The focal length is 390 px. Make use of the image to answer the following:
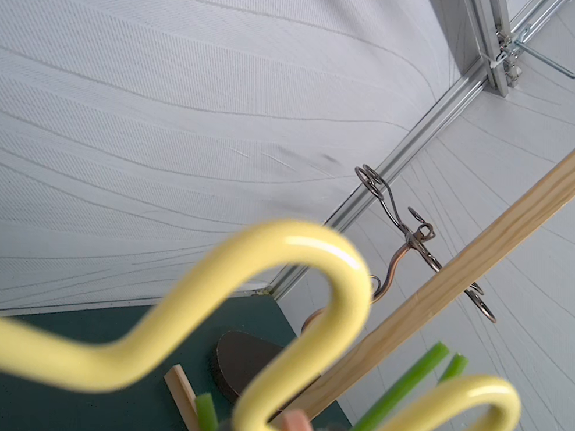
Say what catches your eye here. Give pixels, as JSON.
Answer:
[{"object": "wavy bar", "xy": [119, 371]}]

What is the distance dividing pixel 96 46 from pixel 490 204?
614mm

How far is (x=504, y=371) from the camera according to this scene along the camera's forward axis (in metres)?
0.62

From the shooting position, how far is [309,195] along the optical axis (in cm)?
65.5

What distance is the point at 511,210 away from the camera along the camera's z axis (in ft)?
0.99

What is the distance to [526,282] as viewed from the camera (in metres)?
0.62

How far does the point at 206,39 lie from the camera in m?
0.35

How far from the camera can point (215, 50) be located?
0.36m

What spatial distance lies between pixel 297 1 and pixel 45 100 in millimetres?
234

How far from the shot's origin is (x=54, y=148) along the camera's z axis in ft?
1.10

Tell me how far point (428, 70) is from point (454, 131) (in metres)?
0.16

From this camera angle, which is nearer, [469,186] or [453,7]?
[453,7]

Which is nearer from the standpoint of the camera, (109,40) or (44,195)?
(109,40)

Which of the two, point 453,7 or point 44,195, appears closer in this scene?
point 44,195

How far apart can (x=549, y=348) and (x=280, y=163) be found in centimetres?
48.4

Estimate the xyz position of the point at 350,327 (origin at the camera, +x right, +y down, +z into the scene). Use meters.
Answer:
(0.012, 0.020, 0.074)

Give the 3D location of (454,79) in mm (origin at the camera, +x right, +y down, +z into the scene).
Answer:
(278, -211, 658)

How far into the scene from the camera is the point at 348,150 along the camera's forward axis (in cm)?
62.2
